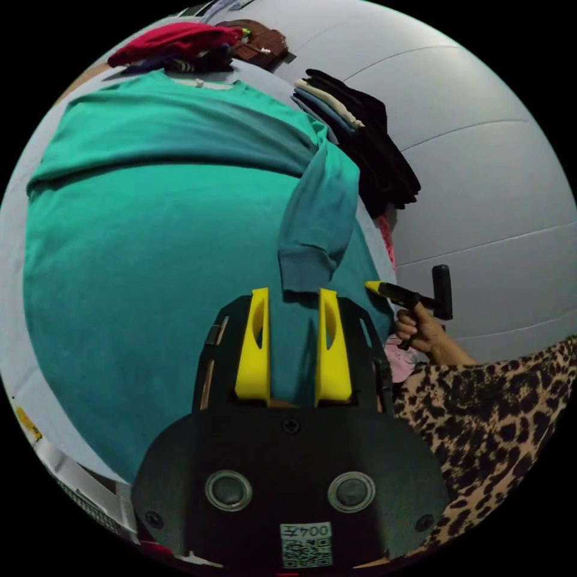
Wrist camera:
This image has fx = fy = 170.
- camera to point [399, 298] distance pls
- 297 millimetres
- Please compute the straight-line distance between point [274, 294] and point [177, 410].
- 183 millimetres
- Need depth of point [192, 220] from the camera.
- 168 millimetres
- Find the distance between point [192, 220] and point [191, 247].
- 36 millimetres
